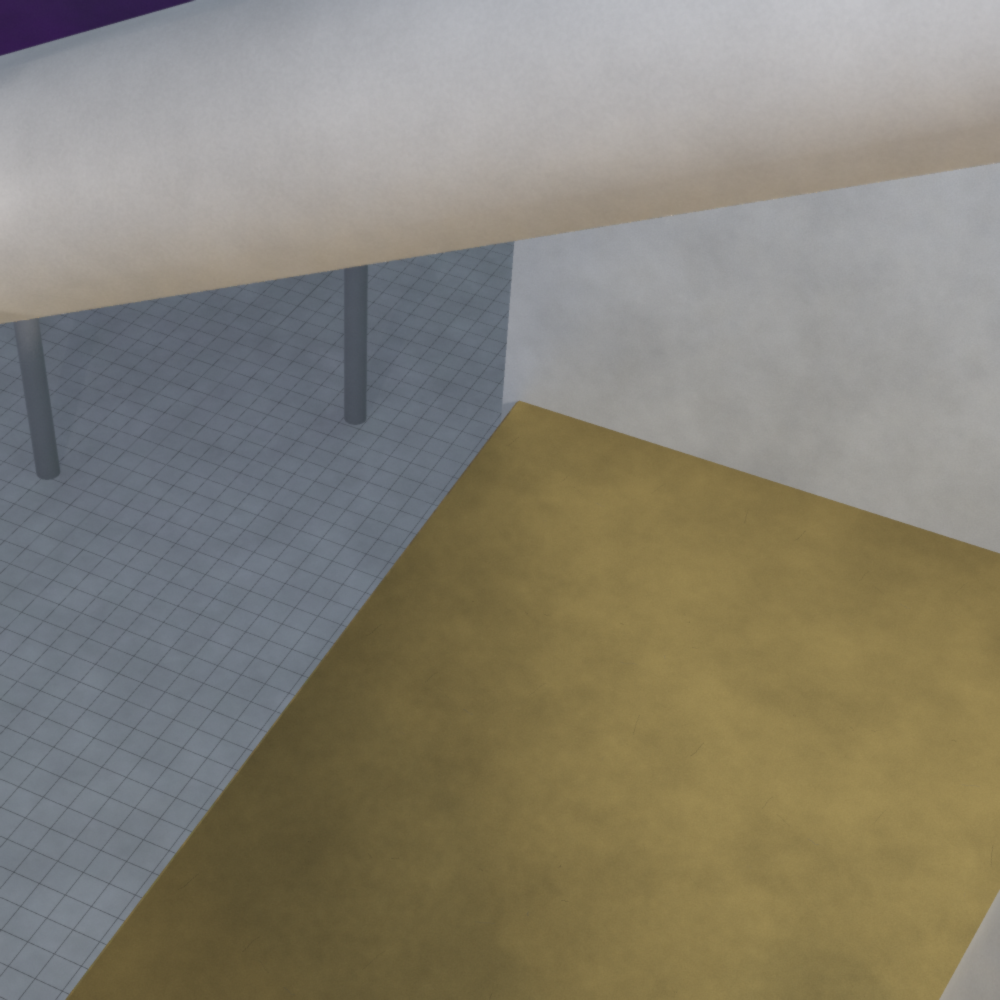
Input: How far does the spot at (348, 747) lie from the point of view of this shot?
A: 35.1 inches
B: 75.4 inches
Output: A: 35.1 inches
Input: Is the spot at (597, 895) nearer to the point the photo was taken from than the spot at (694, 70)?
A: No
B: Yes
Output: A: No
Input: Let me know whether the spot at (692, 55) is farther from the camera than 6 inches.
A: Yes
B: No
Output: A: Yes
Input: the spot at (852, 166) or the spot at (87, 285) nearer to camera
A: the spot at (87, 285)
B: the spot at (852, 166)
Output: B: the spot at (852, 166)
